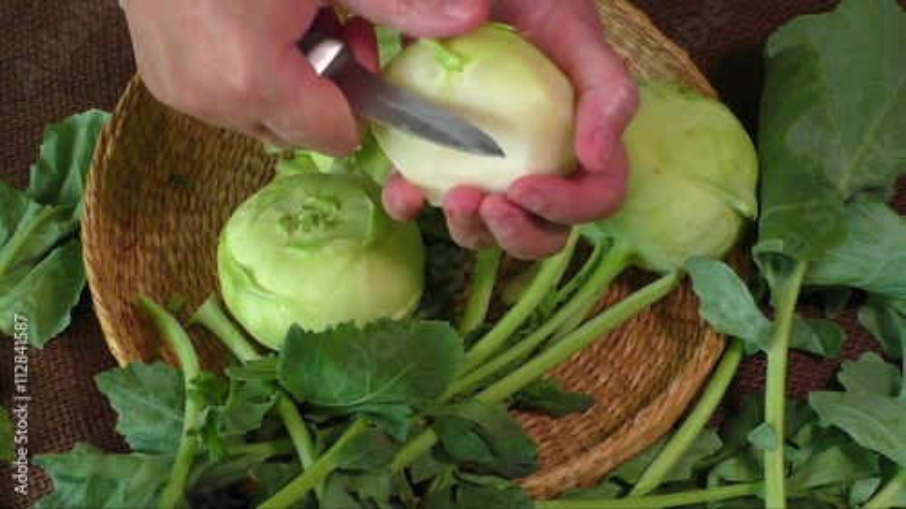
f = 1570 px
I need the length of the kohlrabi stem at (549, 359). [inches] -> 6.1
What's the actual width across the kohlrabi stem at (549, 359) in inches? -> 0.3
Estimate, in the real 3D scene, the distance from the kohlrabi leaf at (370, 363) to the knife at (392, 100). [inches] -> 4.4
